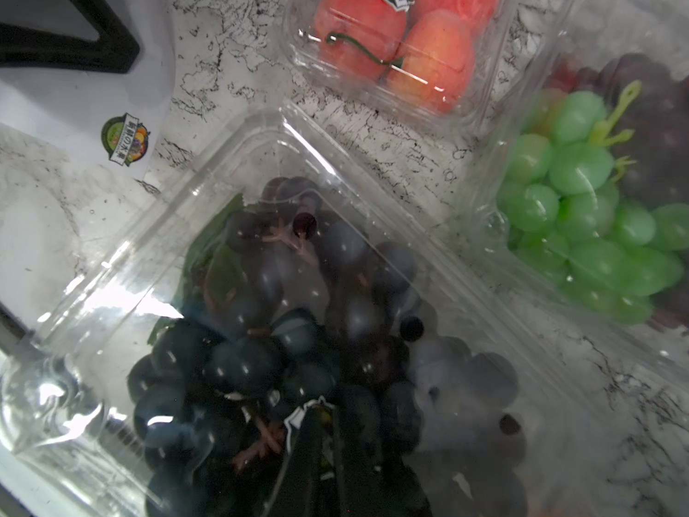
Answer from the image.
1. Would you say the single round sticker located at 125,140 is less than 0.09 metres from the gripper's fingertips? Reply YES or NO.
NO.
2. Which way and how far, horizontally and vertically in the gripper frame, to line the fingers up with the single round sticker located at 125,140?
0.108 metres to the left, 0.064 metres up.
